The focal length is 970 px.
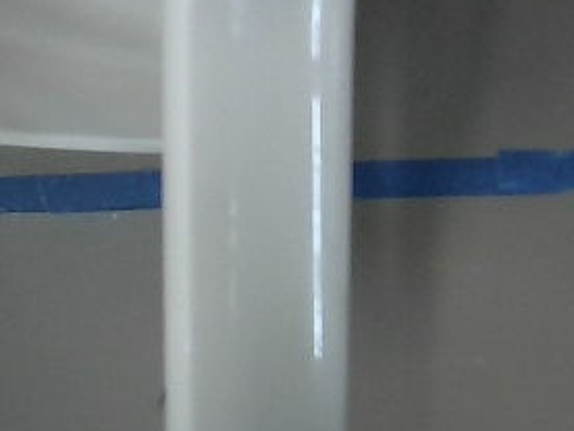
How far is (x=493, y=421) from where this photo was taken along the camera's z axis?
0.876 feet

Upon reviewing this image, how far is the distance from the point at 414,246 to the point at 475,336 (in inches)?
1.22

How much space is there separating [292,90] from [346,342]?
0.038 meters

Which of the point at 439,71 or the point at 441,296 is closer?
the point at 439,71

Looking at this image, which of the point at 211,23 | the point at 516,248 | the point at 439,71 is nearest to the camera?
the point at 211,23

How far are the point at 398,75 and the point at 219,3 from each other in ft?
0.339

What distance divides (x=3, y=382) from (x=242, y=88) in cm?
15.0

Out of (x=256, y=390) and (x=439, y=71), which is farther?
(x=439, y=71)

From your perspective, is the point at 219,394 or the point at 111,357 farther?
the point at 111,357

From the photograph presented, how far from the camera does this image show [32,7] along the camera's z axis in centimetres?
21.0

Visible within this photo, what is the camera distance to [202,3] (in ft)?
0.416

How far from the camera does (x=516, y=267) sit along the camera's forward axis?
24.8 cm

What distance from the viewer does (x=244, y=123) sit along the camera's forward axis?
0.427 feet

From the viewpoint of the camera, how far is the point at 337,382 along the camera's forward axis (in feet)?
0.462

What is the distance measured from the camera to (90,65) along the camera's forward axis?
212 millimetres

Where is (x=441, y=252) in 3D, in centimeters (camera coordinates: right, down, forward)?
(3.8, 0.9, 24.5)

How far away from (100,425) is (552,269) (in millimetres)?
123

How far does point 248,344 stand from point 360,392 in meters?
0.130

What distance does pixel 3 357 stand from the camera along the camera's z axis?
0.245 m

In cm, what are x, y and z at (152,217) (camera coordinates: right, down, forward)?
(-3.3, 0.1, 23.3)

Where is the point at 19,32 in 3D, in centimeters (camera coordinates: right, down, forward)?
(-6.0, -4.1, 21.1)

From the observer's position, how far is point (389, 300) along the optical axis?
24.9 cm

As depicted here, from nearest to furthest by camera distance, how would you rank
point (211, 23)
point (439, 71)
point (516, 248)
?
1. point (211, 23)
2. point (439, 71)
3. point (516, 248)
